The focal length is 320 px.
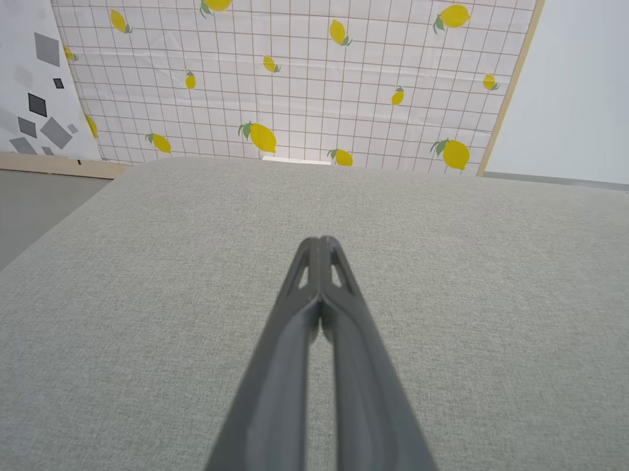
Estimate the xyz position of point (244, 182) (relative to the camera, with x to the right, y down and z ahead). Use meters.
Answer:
(-0.096, -0.074, 0.430)

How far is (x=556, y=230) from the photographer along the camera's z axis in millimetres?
364

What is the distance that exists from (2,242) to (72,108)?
0.461 meters

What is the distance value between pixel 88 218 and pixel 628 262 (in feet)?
1.969

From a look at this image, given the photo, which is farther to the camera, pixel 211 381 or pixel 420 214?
pixel 420 214

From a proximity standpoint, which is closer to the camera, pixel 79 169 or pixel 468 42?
pixel 468 42

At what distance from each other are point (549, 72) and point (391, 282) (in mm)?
1095

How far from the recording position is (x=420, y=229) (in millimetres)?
350

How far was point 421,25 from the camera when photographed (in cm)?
76.7

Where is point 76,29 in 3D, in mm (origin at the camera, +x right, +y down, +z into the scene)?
(-665, -577, 819)

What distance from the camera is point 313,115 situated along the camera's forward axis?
922 mm

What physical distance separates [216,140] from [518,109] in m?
0.993

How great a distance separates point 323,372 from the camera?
0.733ft

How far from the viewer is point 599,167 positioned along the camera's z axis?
1125mm

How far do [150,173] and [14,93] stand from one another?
950mm

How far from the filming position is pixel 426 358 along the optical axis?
9.22 inches

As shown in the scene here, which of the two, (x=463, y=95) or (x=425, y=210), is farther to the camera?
(x=463, y=95)

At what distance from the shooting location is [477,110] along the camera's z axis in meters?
0.878

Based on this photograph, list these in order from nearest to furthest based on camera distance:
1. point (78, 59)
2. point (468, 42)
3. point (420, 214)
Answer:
point (420, 214) < point (468, 42) < point (78, 59)

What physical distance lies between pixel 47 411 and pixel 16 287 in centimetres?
15.1

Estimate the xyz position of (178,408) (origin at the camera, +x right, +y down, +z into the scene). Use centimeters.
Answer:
(-8.9, 11.4, 20.8)

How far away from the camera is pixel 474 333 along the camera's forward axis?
0.251 meters

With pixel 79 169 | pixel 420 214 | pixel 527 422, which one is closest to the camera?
pixel 527 422
